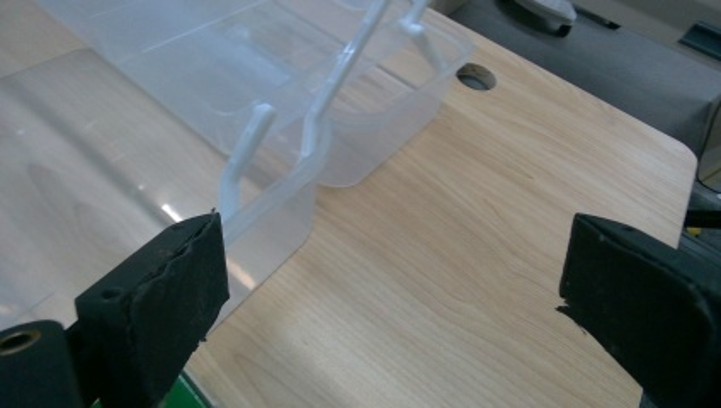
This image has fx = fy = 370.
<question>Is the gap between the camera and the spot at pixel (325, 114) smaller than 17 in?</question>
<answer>Yes</answer>
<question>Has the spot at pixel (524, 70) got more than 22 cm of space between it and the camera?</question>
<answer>Yes</answer>
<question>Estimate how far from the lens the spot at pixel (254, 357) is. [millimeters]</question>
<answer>~231 mm</answer>
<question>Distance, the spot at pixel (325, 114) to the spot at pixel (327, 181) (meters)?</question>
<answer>~0.097 m</answer>
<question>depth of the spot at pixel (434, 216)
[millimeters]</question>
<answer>~311 mm</answer>
